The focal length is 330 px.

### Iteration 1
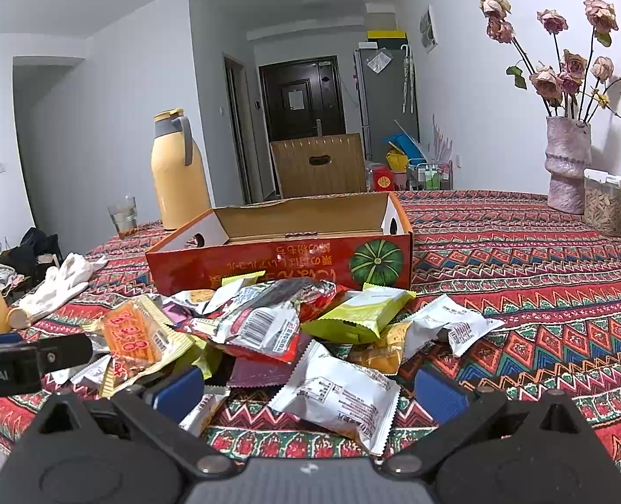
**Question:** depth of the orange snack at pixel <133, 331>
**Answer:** 27.5 centimeters.

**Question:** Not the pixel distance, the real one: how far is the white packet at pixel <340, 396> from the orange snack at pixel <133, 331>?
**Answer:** 21.3 centimeters.

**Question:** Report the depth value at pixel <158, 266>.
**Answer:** 38.3 centimeters.

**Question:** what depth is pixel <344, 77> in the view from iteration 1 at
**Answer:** 438.0 centimeters.


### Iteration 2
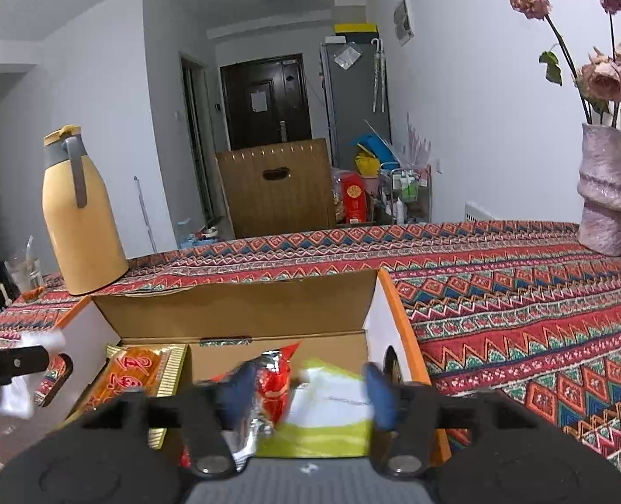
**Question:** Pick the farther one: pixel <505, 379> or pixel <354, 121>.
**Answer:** Pixel <354, 121>.

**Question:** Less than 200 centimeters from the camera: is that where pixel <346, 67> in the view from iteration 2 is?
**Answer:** No.

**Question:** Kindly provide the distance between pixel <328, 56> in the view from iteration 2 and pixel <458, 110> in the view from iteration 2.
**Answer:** 173.0 centimeters.

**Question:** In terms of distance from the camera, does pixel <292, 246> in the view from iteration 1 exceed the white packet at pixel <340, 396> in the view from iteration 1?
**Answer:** Yes.

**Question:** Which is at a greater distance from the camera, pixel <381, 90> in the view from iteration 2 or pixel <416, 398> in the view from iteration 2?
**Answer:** Pixel <381, 90> in the view from iteration 2.

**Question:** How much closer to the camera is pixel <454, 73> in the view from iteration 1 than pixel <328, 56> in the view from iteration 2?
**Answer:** 90.3 centimeters.

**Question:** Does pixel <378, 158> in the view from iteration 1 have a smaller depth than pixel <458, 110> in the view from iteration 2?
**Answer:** No.

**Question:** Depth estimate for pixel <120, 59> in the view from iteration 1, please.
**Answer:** 245.2 centimeters.

